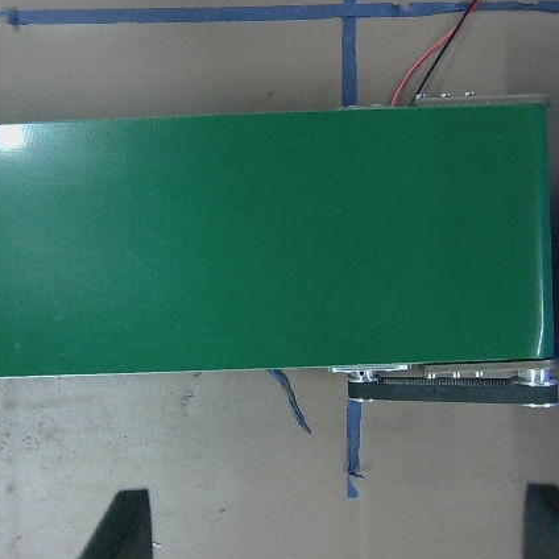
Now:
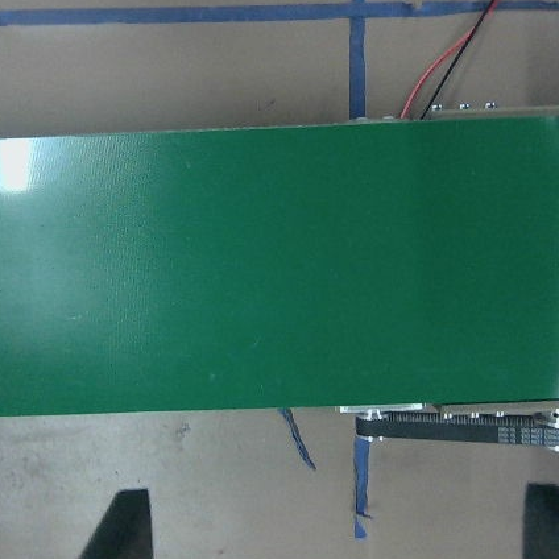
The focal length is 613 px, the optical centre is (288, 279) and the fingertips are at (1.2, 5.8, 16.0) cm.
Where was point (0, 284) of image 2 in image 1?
[12, 256]
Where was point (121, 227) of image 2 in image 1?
[127, 204]
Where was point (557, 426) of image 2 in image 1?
[531, 384]
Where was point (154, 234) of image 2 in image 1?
[159, 210]
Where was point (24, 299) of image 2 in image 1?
[33, 270]
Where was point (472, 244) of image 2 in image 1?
[454, 219]
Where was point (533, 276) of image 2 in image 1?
[509, 248]
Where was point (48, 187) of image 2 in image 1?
[57, 168]
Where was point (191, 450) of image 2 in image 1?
[195, 415]
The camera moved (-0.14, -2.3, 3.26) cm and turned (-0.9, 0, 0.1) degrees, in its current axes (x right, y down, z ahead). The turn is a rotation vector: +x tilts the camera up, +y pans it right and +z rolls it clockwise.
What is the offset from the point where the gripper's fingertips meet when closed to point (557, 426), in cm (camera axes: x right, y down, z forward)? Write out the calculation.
Match in image 1: (531, 384)
Lens distortion: small
Without the rotation = (531, 384) rotated by (0.9, 0, -0.1) degrees = (531, 374)
Parallax in y = 374 - 426 = -52 px
Pixels from centre = 374 - 279 = 95 px
Depth = (focal length · move down - pixels from centre · move ahead) / parallax = (613 · (-2.3) - 95 · 3.26) / (-52) = (-1409.9 - 309.7) / (-52) = -1719.6 / (-52) = 33.1 cm
Right of the camera = (x - centre x) · depth / focal length = (557 - 288) · 33.1 / 613 = 14.5 cm
Down from the camera = (y - centre y) · depth / focal length = (426 - 279) · 33.1 / 613 = 7.9 cm
From the fingertips = (right, down, depth) - fingertips = (14.5, 7.9, 33.1) - (1.2, 5.8, 16.0) = (13.3, 2.1, 17.1) cm
Would the fingertips close on that exact spot? no
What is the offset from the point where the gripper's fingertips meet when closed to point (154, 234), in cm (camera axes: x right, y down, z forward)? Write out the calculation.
Match in image 1: (159, 210)
Lens distortion: small
Without the rotation = (159, 210) rotated by (0.9, 0, -0.1) degrees = (159, 200)
Parallax in y = 200 - 234 = -34 px
Pixels from centre = 200 - 279 = -79 px
Depth = (focal length · move down - pixels from centre · move ahead) / parallax = (613 · (-2.3) - (-79) · 3.26) / (-34) = (-1409.9 - (-257.54)) / (-34) = -1152.36 / (-34) = 33.9 cm
Right of the camera = (x - centre x) · depth / focal length = (154 - 288) · 33.9 / 613 = -7.4 cm
Down from the camera = (y - centre y) · depth / focal length = (234 - 279) · 33.9 / 613 = -2.5 cm
From the fingertips = (right, down, depth) - fingertips = (-7.4, -2.5, 33.9) - (1.2, 5.8, 16.0) = (-8.6, -8.3, 17.9) cm
Would the fingertips close on that exact spot? no
